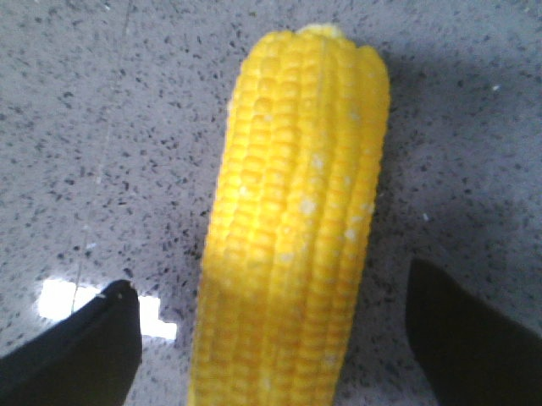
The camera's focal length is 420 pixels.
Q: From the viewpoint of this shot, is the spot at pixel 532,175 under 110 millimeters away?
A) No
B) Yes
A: A
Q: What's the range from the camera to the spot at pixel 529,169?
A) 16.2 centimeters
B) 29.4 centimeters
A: A
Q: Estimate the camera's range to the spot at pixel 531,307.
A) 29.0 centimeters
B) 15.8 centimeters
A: B
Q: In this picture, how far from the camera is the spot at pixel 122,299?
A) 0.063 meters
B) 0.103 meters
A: B
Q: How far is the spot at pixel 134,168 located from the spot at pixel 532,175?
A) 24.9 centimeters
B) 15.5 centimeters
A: B
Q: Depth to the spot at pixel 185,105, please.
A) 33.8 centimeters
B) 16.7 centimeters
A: B
